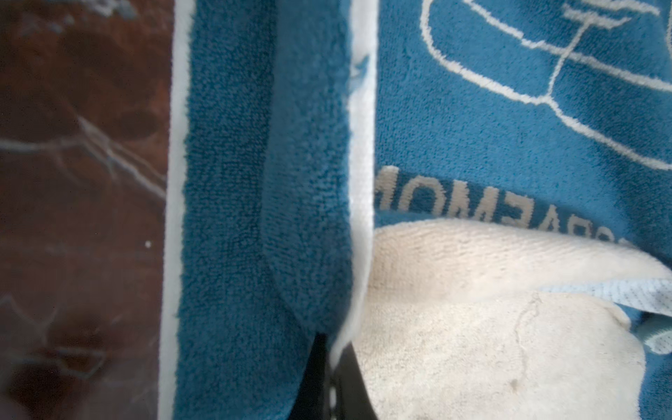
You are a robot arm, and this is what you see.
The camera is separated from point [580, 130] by 12.3 cm.
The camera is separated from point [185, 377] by 8.6 cm.
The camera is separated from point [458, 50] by 10.2 cm.
